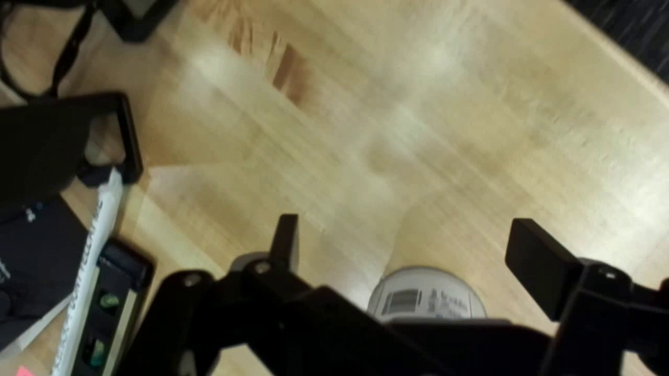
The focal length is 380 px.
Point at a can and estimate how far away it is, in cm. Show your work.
Location: (421, 293)
Endpoints: (371, 295), (474, 291)
Size in pixels = sqrt((474 - 371)**2 + (295 - 291)**2) = 103 px
Physical size ~ 6.1 cm
Depth = focal length * physical size / size in pixels = 380 * 6.1 / 103 = 22.5 cm
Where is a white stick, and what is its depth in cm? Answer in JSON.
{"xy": [110, 191], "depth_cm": 29.0}
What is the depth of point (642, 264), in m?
0.203
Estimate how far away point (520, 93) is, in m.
0.205
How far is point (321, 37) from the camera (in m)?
0.231
